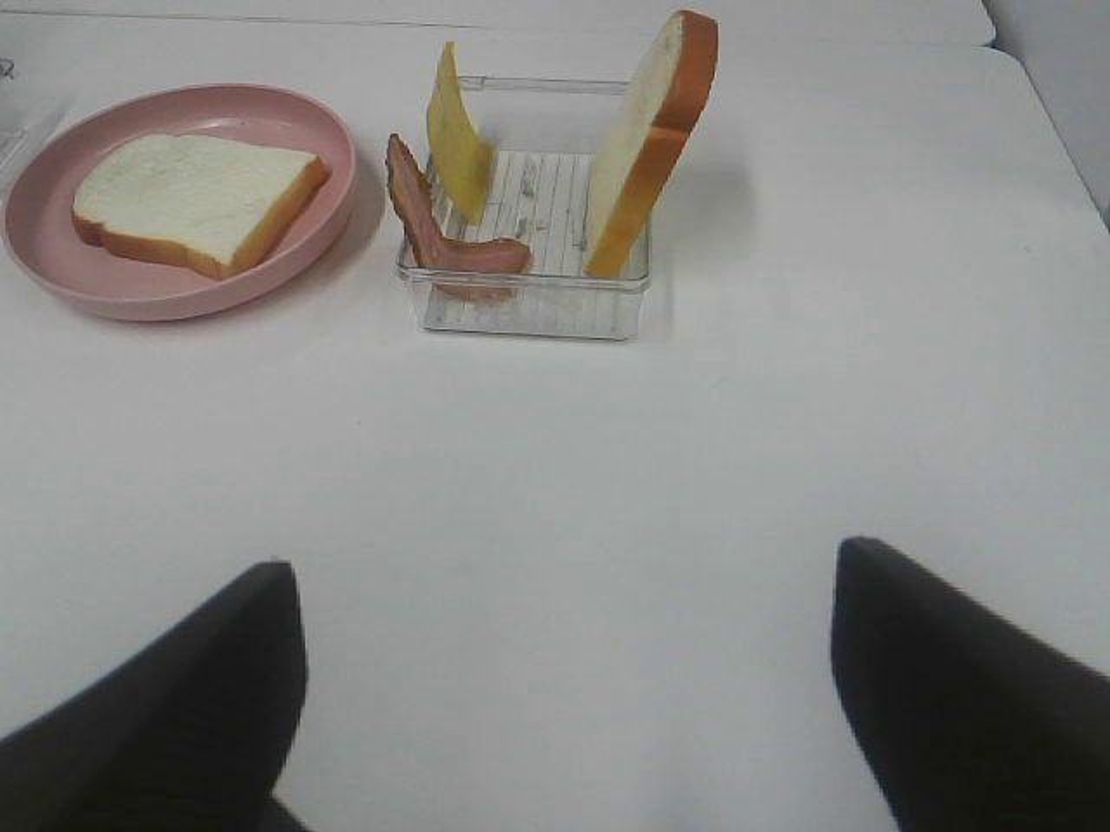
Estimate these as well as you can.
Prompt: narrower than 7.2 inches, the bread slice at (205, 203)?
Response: yep

